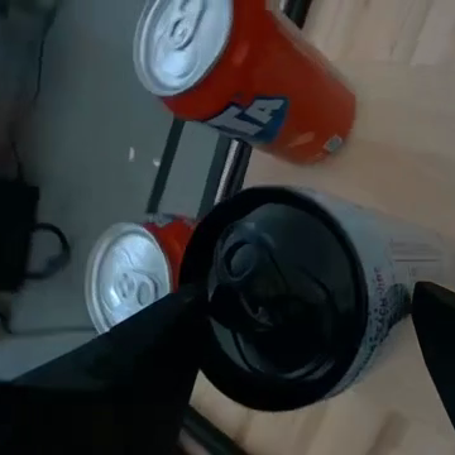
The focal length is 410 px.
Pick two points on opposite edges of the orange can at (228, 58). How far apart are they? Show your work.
Real span ≈ 12.3 cm
Edges: (138, 23), (354, 109)
Span in pixels = √((354 − 138)² + (109 − 23)²) = 232 px
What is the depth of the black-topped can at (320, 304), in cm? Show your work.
Real span ≈ 5.2 cm
Edges: (224, 202), (373, 360)
Span in pixels = √((373 − 224)² + (360 − 202)²) = 217 px
Depth = focal length × real span ÷ span in pixels = 410 × 5.2 ÷ 217 = 9.8 cm
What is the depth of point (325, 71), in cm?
21.2
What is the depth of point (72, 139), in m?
1.97
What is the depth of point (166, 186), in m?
1.62
